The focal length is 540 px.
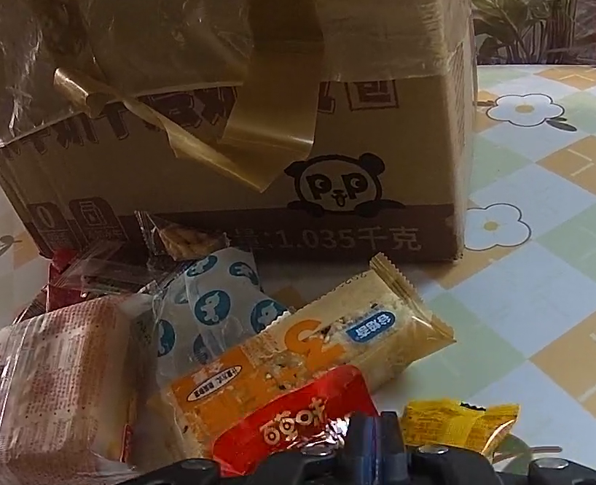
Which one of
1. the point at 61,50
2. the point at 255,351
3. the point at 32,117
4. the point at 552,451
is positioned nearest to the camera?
the point at 552,451

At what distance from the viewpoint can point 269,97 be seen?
18.4 cm

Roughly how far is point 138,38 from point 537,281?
20.9 cm

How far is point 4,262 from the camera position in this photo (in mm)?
390

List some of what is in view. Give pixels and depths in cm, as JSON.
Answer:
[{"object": "cardboard box", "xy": [242, 161], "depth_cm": 18.7}]

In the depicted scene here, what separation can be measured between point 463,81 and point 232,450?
0.677 ft

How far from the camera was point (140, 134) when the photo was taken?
0.259 m

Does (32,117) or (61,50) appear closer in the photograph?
(61,50)

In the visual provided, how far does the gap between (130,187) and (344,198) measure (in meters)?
0.119

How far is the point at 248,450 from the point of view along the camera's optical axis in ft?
0.565

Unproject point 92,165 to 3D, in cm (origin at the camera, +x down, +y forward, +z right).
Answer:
(-4.3, 28.3, -11.4)

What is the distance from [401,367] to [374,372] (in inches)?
0.48

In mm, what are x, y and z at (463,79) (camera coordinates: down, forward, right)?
(-81, 250, 79)

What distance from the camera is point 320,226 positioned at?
26.3 centimetres

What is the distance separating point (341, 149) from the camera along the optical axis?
23.1 cm

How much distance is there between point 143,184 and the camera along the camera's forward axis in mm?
280

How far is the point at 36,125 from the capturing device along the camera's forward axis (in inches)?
10.60

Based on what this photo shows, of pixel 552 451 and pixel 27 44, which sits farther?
pixel 27 44
